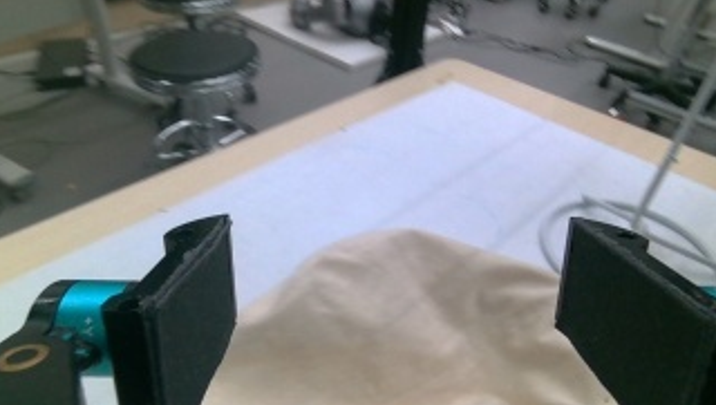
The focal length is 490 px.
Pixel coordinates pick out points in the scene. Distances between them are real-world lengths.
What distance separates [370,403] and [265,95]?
6.176 feet

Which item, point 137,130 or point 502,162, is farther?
point 137,130

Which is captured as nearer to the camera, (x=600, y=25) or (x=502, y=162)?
(x=502, y=162)

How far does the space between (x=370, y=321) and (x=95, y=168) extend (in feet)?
5.066

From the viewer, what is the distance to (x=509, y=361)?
10.80 inches

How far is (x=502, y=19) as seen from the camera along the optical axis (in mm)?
2946

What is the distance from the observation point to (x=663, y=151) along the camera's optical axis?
53.5cm

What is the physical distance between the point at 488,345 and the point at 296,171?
0.793 ft

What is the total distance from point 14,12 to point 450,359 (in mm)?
1863

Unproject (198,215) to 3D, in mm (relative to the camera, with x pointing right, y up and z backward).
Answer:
(-129, -11, -390)

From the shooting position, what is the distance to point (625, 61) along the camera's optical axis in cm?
256.6

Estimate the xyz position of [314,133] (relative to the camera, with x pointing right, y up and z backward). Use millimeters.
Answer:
(-48, 75, -529)

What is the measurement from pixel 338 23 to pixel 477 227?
229.6 centimetres

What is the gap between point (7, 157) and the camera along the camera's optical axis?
1562mm

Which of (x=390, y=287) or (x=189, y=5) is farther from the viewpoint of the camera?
(x=189, y=5)

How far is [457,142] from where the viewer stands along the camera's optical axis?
0.507 metres

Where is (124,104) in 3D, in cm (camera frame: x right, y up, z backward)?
(-90.8, 38.1, -187.8)

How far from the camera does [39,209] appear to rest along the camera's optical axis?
1373mm

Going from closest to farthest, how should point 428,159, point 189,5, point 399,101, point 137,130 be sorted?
1. point 428,159
2. point 399,101
3. point 189,5
4. point 137,130

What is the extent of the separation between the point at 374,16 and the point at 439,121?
2.029 m

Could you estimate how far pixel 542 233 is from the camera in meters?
0.399

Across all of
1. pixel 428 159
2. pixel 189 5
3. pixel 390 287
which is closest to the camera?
pixel 390 287

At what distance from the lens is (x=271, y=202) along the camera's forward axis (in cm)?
41.1
